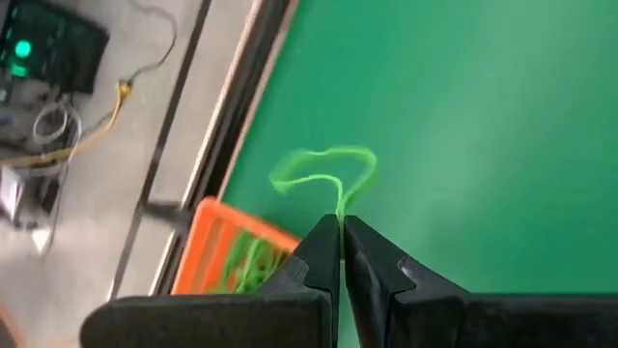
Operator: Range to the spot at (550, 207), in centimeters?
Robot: Its depth is about 18.4 centimeters.
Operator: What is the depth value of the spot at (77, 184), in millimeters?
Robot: Maybe 2149 millimeters.
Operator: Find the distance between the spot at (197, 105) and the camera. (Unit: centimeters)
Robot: 160.6 centimeters, roughly.
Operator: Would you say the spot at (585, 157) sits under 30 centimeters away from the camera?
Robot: yes
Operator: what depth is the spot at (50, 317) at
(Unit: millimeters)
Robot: Looks like 2170 millimeters.
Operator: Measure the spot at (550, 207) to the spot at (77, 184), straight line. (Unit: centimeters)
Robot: It comes to 264.4 centimeters.
